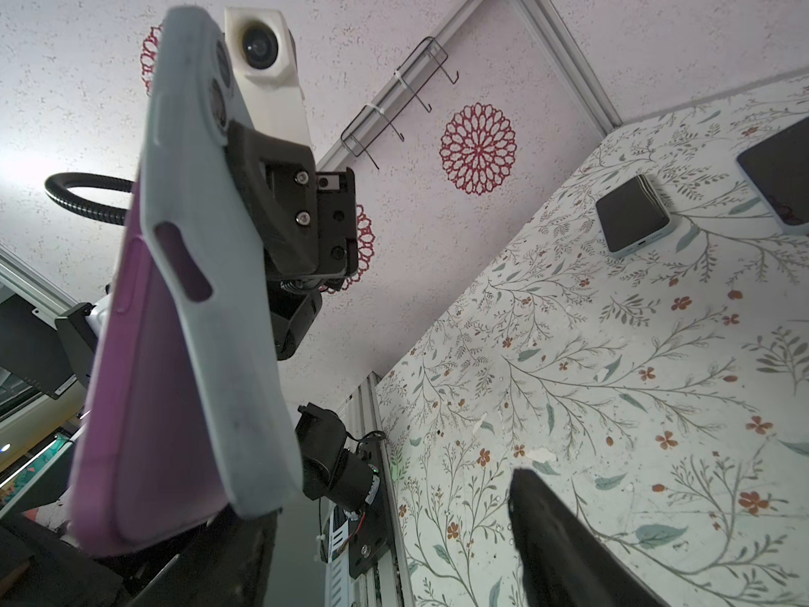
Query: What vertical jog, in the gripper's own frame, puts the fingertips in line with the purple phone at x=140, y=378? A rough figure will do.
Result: 43 millimeters up
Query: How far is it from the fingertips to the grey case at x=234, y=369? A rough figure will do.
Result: 54 millimeters
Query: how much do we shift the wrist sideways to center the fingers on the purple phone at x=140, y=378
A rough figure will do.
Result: 50 millimeters left
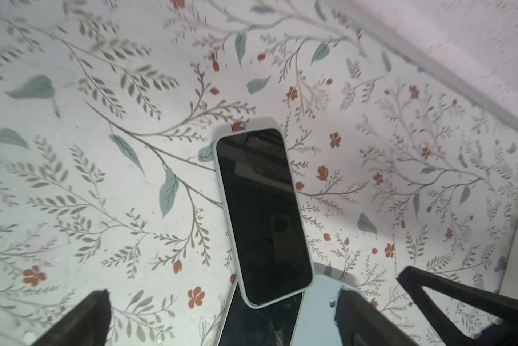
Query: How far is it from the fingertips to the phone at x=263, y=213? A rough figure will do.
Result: 146 millimeters
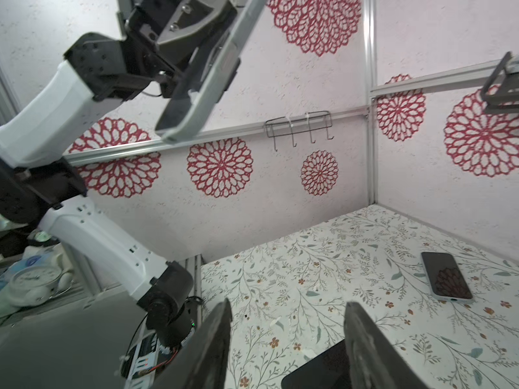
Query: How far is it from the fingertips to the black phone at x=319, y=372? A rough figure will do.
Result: 347 millimeters
